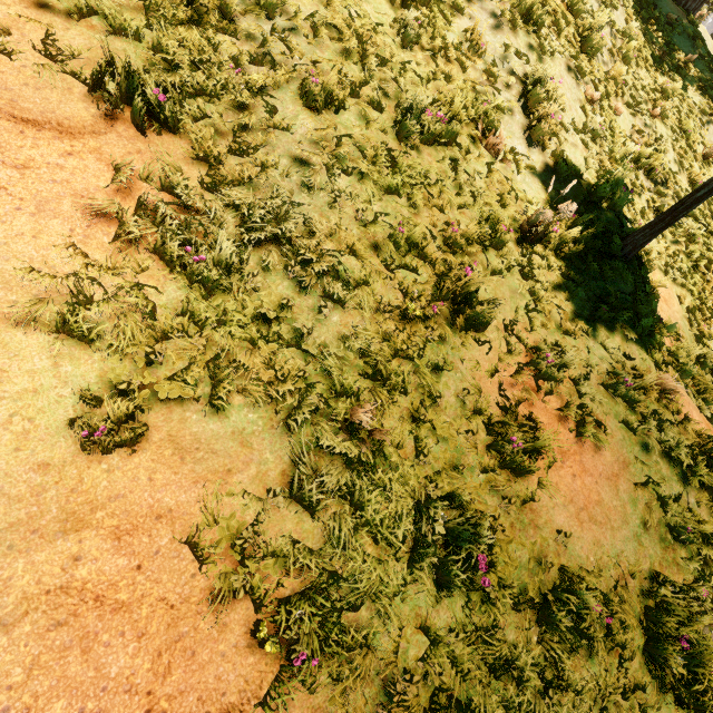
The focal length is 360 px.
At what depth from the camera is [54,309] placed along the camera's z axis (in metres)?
2.21

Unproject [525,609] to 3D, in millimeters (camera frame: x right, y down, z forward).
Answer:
(1336, 2006, 2822)

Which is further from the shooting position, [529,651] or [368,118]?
[368,118]

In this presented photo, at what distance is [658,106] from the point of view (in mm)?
9164

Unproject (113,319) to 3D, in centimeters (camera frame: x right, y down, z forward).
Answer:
(-168, -26, 246)

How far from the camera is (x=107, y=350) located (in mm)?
2389

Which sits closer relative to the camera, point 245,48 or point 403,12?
point 245,48

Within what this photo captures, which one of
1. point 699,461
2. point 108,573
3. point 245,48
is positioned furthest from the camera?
point 699,461

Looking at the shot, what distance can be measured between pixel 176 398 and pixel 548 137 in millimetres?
6153

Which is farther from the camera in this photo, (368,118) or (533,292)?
(533,292)

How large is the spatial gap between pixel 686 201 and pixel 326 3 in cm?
505

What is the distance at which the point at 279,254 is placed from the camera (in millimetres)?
3055

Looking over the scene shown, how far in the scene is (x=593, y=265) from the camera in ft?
16.1

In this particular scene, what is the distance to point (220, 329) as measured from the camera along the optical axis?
2.74 m

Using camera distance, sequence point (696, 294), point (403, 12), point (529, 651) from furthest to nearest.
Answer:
point (696, 294), point (403, 12), point (529, 651)

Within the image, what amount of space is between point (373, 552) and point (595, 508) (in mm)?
2370

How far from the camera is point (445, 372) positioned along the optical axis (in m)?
3.30

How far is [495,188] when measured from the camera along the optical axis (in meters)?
4.79

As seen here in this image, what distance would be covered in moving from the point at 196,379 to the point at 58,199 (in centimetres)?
161

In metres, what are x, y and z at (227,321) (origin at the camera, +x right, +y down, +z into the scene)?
(-0.99, -0.27, 2.73)

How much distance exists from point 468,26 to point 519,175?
229 centimetres

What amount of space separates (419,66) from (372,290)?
11.7ft

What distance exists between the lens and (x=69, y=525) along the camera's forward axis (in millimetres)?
2016
